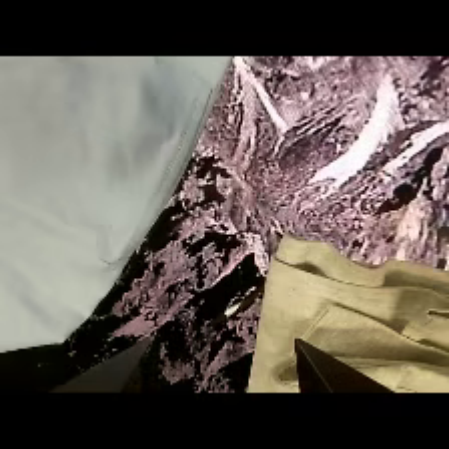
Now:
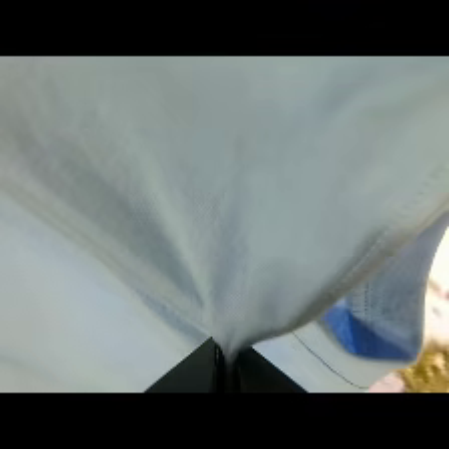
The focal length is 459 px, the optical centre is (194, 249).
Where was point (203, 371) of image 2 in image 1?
on the gripper
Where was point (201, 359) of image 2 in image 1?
on the gripper
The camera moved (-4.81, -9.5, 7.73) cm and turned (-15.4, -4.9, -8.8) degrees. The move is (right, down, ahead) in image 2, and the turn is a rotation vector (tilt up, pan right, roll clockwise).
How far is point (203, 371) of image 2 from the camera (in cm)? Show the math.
Same point in image 1: it moves with the camera, so can't triangulate
Estimated depth ~ 12.7 cm
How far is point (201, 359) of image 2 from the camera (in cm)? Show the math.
Same point in image 1: it moves with the camera, so can't triangulate
Estimated depth ~ 13.8 cm
